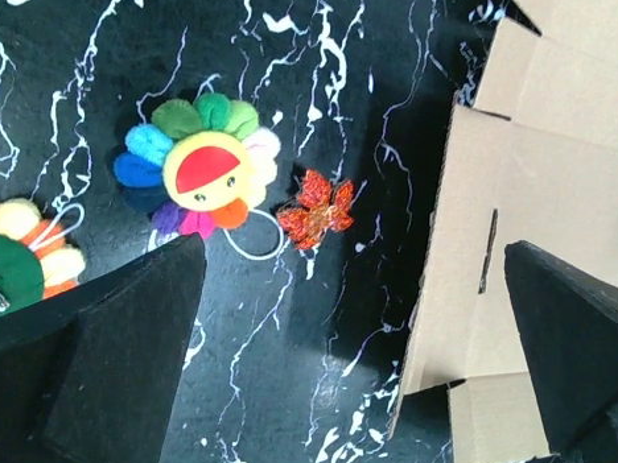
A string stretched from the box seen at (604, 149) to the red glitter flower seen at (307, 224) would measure 255 millimetres.
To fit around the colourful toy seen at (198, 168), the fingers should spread 67 millimetres.
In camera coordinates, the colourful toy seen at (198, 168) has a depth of 230 millimetres.
